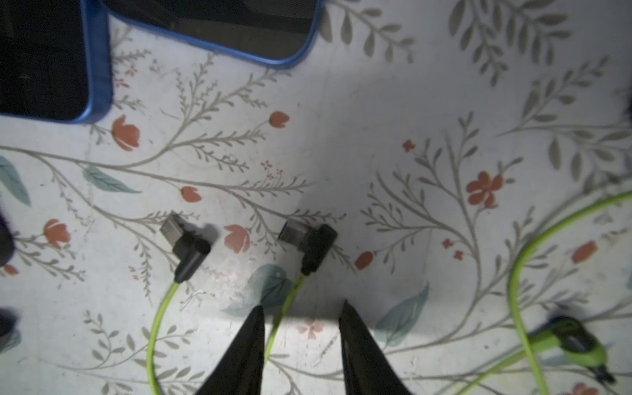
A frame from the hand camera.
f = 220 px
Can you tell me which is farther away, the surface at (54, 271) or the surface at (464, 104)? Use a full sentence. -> As for the surface at (54, 271) and the surface at (464, 104), the farther away is the surface at (54, 271).
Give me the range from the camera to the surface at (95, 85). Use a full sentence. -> The camera's distance to the surface at (95, 85) comes out to 75 mm.
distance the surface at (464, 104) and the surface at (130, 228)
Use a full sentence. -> The surface at (464, 104) and the surface at (130, 228) are 136 mm apart.
